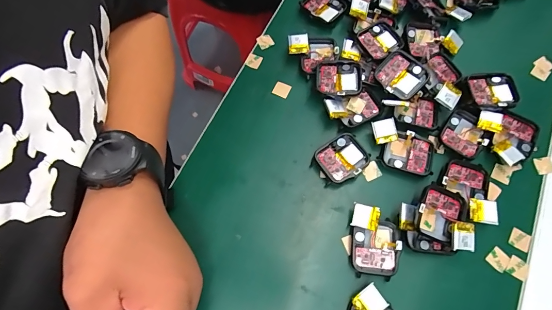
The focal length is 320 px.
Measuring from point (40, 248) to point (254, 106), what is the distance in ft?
0.669

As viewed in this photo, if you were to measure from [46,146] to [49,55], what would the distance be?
2.04 inches

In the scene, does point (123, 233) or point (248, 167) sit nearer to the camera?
point (123, 233)

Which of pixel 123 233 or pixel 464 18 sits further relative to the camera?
pixel 464 18

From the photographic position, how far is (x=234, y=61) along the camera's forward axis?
1319 millimetres

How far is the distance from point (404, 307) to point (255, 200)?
0.480 ft

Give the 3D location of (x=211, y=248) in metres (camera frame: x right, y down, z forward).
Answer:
(-0.054, 0.079, 0.271)

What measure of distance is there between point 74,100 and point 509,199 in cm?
34.3

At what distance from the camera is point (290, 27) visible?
35.1 centimetres

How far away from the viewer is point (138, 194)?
0.223 meters

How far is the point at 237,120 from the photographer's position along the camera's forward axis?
314mm

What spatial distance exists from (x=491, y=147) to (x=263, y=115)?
21.0cm

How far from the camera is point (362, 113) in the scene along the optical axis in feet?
0.996

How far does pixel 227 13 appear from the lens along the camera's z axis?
0.742m

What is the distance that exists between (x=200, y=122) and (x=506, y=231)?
0.965 metres

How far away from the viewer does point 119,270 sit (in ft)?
0.624

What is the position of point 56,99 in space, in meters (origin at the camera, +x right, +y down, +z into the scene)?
(-0.123, -0.031, 0.181)

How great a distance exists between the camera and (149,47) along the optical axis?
31.2 cm

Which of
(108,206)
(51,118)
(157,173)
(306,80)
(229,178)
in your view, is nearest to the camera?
(51,118)

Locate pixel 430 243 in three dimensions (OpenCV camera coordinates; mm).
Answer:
(125, 72, 262)

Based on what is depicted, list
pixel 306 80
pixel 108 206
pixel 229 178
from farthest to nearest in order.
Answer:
1. pixel 306 80
2. pixel 229 178
3. pixel 108 206

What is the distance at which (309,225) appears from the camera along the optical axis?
0.906 feet

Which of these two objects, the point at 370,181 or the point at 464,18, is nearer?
the point at 370,181
